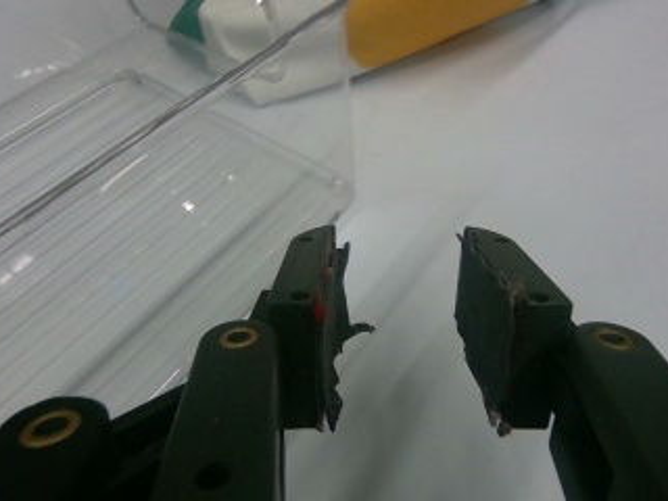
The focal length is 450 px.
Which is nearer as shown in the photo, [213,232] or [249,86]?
[213,232]

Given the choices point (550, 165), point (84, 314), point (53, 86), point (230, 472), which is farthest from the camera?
point (53, 86)

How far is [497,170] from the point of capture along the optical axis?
17.9cm

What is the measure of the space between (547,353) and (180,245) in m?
0.136

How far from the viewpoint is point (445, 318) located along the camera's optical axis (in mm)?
144

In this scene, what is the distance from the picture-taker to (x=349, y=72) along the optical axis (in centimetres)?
20.8

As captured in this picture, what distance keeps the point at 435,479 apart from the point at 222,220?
11.6 centimetres

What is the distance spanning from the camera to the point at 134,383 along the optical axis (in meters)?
0.142

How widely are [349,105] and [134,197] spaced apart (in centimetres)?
10.2

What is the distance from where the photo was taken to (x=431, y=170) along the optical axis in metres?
0.182

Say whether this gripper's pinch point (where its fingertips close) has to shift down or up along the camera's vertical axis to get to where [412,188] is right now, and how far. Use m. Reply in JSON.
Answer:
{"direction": "up", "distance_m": 0.026}

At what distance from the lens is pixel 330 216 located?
0.171 m

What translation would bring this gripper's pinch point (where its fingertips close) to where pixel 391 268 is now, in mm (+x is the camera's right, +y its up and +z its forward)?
(4, -4, 46)

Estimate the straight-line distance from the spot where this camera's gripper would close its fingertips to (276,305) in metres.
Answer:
0.043

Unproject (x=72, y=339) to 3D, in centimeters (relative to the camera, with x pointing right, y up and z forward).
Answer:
(-8.6, -2.9, 15.3)

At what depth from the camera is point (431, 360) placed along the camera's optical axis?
0.448 feet

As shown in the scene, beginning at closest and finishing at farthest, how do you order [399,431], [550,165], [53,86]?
[399,431] < [550,165] < [53,86]

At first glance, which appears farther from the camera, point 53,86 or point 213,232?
point 53,86

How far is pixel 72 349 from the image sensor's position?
0.151 metres

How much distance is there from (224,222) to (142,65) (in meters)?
0.125

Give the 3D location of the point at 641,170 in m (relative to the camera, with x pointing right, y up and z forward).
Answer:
(0.123, 0.032, 0.173)

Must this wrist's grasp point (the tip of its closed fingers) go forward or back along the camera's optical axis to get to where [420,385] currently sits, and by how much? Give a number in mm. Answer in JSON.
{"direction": "forward", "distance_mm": 22}

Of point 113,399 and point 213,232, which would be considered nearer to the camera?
point 113,399

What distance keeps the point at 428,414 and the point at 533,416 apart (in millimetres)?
54

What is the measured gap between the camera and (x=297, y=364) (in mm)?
78

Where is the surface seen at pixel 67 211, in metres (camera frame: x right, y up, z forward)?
(-0.106, 0.016, 0.186)

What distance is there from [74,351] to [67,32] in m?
0.213
